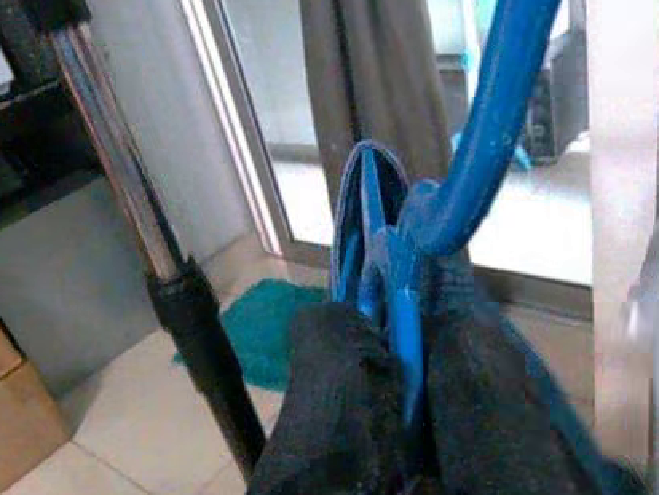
Q: Range to the surface at <460, 197>?
A: around 6.2 centimeters
Q: Guess how far the surface at <187, 26> is from the lens.
A: around 158.3 centimeters
Q: Depth ordering question: the surface at <31, 82> in front of the surface at <645, 118> relative to the camera? Answer yes or no.
A: no
Q: the surface at <656, 109> further than 20 centimeters from cam
Answer yes or no.
A: yes
Q: Estimate how far the surface at <31, 82> lies from the surface at <460, 197> in the physical scene.
A: around 137.4 centimeters
Q: Which object has the greater depth, the surface at <639, 117> or the surface at <458, 369>?
A: the surface at <639, 117>
Q: Between the surface at <458, 369> and the surface at <656, 109>, what's the distance?
A: around 57.3 centimeters
